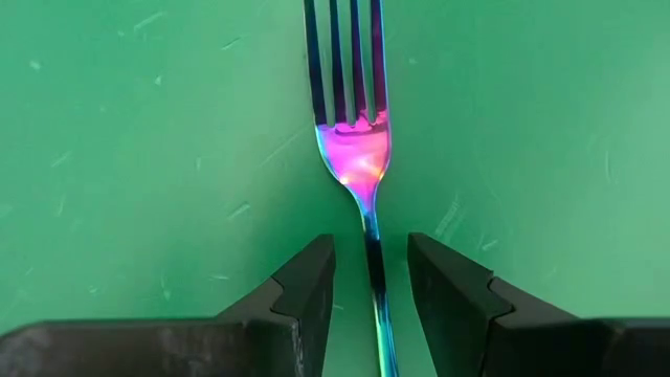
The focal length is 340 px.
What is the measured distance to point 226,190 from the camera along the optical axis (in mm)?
109

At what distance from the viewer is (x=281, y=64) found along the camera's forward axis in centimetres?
11.0

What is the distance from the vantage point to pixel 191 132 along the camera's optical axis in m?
0.11

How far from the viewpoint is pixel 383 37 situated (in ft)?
0.37

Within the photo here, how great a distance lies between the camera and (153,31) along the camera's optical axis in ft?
0.35

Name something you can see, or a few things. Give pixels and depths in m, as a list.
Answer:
- pink-and-blue iridescent fork (356, 157): 0.107 m

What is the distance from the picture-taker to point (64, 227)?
0.10m

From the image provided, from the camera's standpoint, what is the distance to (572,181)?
12.1 cm

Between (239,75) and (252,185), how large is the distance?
3.6cm

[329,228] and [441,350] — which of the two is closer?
[441,350]

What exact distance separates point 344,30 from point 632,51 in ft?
0.35

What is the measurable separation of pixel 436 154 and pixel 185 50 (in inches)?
3.47

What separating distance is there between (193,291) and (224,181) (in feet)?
0.12

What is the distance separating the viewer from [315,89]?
4.27 inches

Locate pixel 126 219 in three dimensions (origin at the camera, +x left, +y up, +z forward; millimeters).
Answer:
(67, -9, 106)

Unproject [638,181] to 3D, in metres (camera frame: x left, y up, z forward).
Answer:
(-0.111, 0.004, 0.124)

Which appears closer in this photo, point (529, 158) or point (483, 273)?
point (483, 273)
